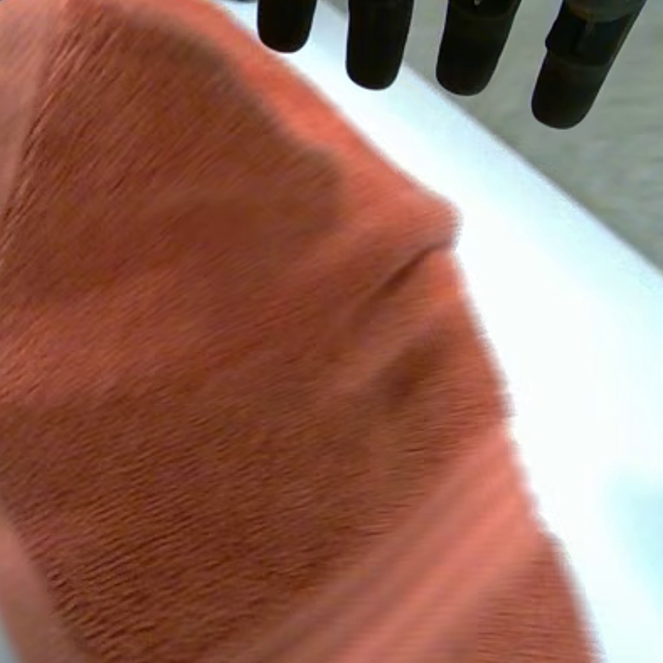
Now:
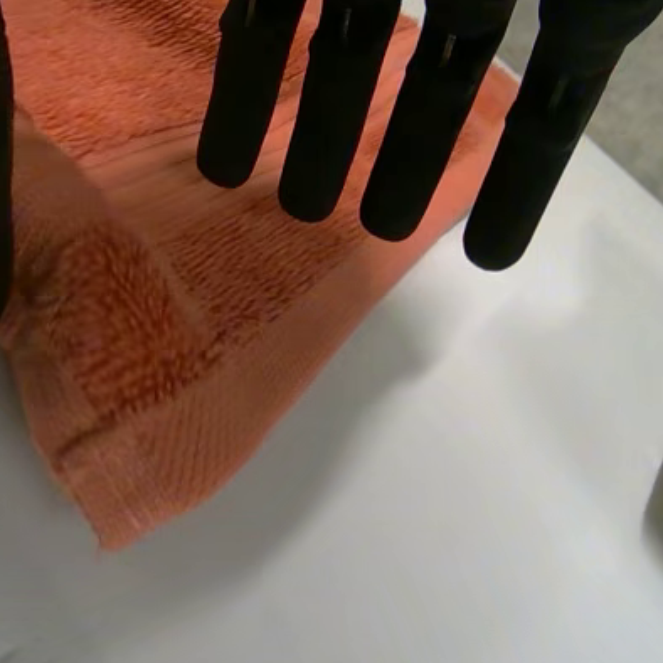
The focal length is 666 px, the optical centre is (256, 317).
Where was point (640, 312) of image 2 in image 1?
out of view
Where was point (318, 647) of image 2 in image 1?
out of view
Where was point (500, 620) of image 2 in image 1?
out of view
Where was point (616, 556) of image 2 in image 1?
out of view
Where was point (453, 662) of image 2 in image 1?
out of view
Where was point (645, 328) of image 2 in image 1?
out of view
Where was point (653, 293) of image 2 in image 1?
out of view
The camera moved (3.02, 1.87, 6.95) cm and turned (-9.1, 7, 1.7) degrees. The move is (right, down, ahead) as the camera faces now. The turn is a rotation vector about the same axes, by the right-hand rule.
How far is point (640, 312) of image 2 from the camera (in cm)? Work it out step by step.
Same point in image 1: out of view, so can't triangulate
Estimated depth ≈ 28.5 cm
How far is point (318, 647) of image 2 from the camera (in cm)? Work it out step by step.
Same point in image 1: out of view, so can't triangulate
Estimated depth ≈ 10.9 cm
